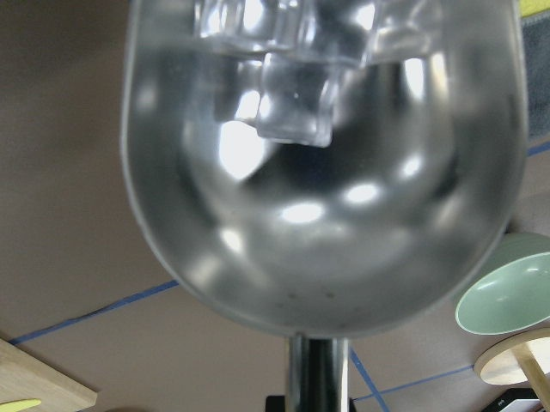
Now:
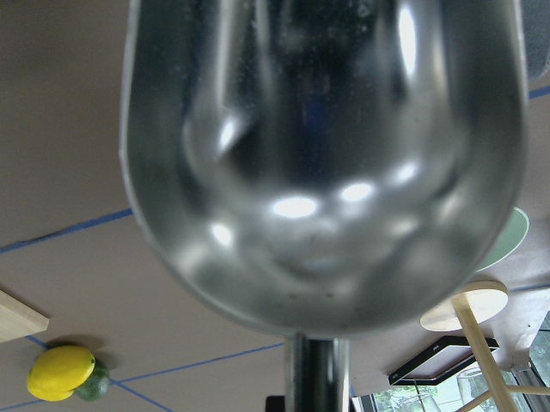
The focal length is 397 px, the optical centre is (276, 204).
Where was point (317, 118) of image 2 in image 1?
hidden
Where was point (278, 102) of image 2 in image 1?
hidden
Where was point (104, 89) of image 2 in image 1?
hidden
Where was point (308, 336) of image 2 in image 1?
moved
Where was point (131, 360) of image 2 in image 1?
out of view
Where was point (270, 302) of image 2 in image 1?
moved
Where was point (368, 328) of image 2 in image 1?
on the gripper
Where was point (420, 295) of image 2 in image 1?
on the gripper
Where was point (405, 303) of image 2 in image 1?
on the gripper
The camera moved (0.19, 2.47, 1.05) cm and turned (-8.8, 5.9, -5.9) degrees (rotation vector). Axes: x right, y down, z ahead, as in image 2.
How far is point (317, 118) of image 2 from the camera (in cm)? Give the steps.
Same point in image 1: hidden, so can't triangulate
Estimated depth: about 11.0 cm
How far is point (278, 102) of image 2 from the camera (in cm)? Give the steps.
Same point in image 1: hidden, so can't triangulate
Estimated depth: about 11.1 cm
